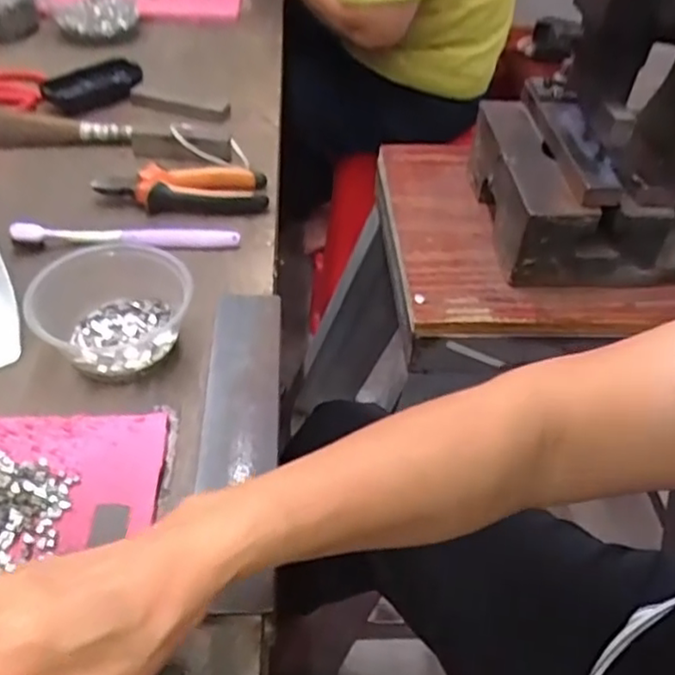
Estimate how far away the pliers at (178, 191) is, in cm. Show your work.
Edge pixels: (91, 187), (266, 187)
Physical size across the view ≈ 16.1 cm
Size in pixels = 266 − 91 = 175 px
Focal length ≈ 670 px
Distance from the camera = focal length × physical size / size in pixels = 670 × 16.1 / 175 = 61.6 cm
